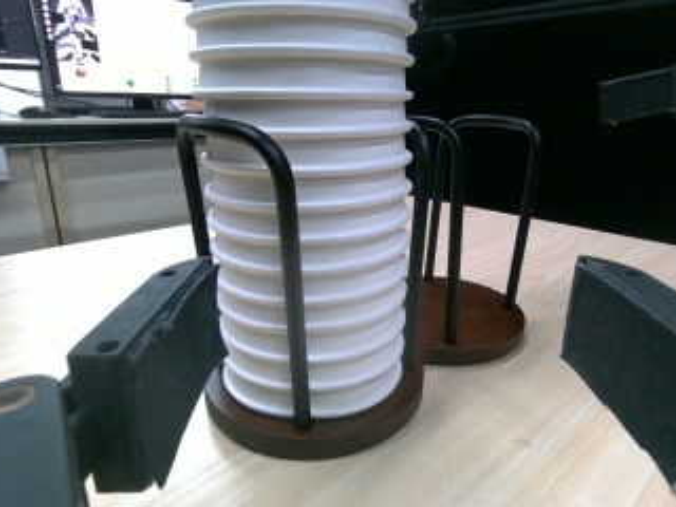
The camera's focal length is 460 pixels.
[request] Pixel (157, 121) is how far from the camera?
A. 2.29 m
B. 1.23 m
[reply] B. 1.23 m
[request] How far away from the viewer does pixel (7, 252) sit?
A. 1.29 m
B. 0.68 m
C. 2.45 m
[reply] A. 1.29 m
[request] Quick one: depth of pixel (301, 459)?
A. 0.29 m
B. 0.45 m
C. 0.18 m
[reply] C. 0.18 m
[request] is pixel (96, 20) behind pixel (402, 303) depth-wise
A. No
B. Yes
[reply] B. Yes
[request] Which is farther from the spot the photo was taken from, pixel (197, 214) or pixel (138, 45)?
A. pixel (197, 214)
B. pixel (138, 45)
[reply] B. pixel (138, 45)
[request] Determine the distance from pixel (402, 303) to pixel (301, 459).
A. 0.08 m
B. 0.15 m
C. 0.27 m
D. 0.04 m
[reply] A. 0.08 m
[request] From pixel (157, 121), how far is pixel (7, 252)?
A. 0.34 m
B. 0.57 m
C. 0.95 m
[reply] B. 0.57 m
